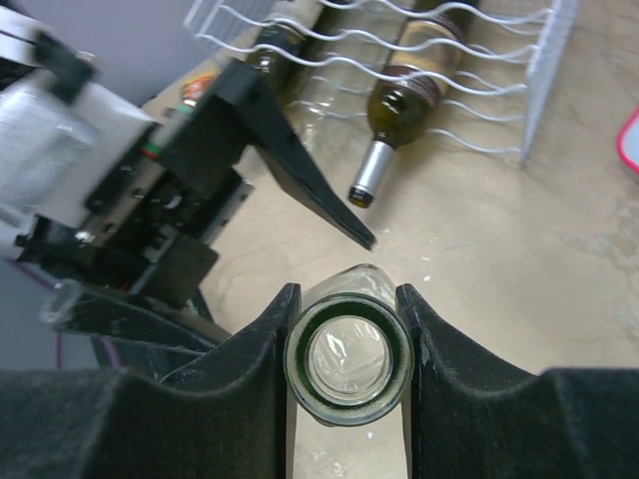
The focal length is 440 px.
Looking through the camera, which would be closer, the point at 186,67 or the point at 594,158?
the point at 594,158

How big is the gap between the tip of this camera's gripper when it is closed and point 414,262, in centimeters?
32.1

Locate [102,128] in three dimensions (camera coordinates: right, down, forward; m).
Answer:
(-0.087, -0.045, 0.182)

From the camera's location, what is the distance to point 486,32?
1.705 ft

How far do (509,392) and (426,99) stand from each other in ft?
1.470

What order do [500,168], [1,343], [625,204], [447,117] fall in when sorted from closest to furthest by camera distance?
[625,204] < [500,168] < [447,117] < [1,343]

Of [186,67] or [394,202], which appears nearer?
[394,202]

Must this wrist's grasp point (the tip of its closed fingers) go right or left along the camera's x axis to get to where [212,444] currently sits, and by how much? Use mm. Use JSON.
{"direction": "left", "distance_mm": 25}

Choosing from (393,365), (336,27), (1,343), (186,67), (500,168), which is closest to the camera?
(393,365)

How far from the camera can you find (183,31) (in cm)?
68.1

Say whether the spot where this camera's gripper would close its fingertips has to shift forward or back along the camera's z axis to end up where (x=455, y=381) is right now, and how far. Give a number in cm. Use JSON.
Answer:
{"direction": "back", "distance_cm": 8.4}

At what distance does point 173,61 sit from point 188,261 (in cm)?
56.3

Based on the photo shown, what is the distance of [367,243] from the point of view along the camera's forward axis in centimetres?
26.4

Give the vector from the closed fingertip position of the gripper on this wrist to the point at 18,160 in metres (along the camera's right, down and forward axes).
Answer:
(-0.110, -0.044, 0.002)

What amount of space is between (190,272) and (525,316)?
12.24 inches

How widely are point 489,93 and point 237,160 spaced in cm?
36.9

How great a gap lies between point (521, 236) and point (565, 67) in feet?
0.695

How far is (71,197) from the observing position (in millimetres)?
190

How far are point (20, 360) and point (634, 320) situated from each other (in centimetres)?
71.4

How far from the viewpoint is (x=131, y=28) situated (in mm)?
645

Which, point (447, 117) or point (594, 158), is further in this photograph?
point (447, 117)

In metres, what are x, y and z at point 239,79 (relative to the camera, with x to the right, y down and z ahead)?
(-0.036, -0.074, 0.204)

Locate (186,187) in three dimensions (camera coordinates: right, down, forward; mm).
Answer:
(-72, -28, 242)

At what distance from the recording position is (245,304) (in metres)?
0.512

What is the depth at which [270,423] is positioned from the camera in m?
0.085

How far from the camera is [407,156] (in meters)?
0.504

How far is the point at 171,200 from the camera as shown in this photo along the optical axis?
0.239 meters
